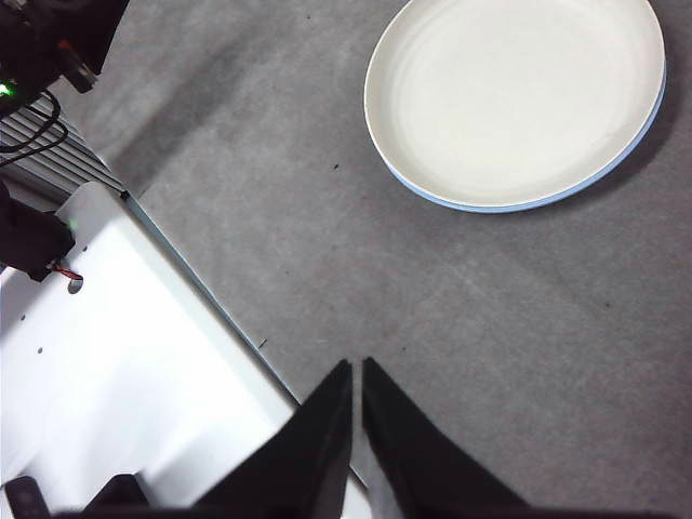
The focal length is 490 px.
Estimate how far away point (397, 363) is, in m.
0.334
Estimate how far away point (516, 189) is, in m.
0.334
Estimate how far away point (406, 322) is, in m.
0.342
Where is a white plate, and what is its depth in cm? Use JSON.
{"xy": [505, 103], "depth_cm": 36.2}
